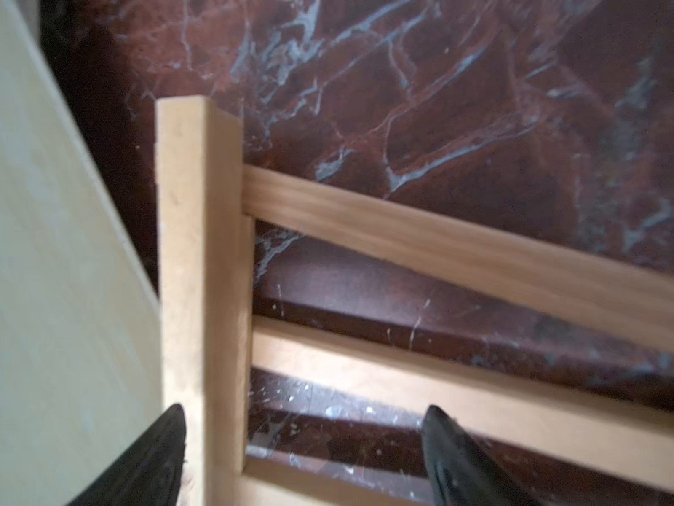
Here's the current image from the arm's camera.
- Give me the depth of pixel [344, 351].
[A] 0.126 meters
[B] 0.247 meters
- A
- Give me the depth of pixel [605, 383].
[A] 0.056 meters
[B] 0.118 meters
[C] 0.171 meters
[D] 0.081 meters
- B
- Give me the depth of pixel [46, 17].
[A] 0.067 meters
[B] 0.137 meters
[C] 0.277 meters
- B
